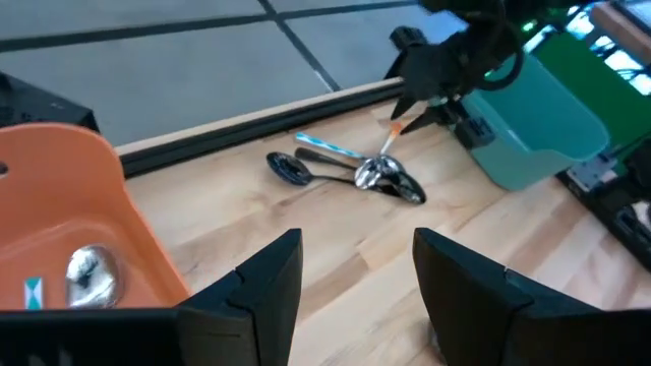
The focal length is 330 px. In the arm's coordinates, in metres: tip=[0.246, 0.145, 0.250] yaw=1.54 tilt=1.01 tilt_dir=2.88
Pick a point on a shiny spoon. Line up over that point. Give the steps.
Shiny spoon: pixel (92, 277)
Spot straight below the gripper: (245, 355)
Error right in the picture: about -0.147 m
Error up in the picture: about 0.056 m
Picture right, in the arm's axes = (cos(yaw), sin(yaw)) = (cos(1.54), sin(1.54)) = (0.031, 1.000)
Picture up, in the arm's axes = (-sin(yaw), cos(yaw)) = (-1.000, 0.031)
Move = error right * picture right + error up * picture up = -0.147 * (0.031, 1.000) + 0.056 * (-1.000, 0.031) = (-0.061, -0.145) m
New position = tip + move = (0.246, 0.145) + (-0.061, -0.145) = (0.185, 0.000) m
Length of the move = sqrt((-0.061)^2 + (-0.145)^2) = 0.157 m
Lined up already (within 0.02 m)? 0.157 >= 0.02, so no
